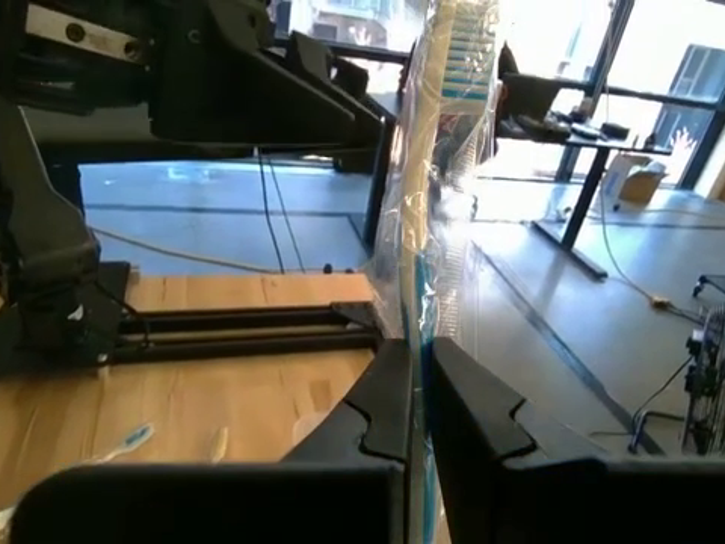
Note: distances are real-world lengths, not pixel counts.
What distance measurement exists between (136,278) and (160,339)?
15.0 centimetres

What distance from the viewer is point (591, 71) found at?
4009 mm

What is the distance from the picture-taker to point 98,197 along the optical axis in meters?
2.83

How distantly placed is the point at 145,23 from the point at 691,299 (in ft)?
11.13

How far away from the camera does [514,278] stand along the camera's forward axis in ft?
9.09

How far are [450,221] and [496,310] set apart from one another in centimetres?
242.8

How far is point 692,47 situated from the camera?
4.25 meters

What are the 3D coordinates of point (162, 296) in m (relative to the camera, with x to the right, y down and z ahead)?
(-0.267, 0.033, 0.660)

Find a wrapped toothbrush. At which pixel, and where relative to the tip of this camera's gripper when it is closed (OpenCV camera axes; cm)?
(446, 166), offset (0.4, -4.1, -0.4)

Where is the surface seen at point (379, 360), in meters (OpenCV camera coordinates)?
(0.003, 0.017, 0.092)

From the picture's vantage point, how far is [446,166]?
105 mm

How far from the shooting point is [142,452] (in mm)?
451

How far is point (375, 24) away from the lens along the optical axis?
10.942 ft

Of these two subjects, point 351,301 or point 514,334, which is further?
point 514,334

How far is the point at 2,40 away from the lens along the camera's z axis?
15.9 centimetres

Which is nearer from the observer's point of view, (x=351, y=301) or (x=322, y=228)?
(x=351, y=301)

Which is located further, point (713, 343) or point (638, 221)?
point (638, 221)

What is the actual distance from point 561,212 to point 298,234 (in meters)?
2.17
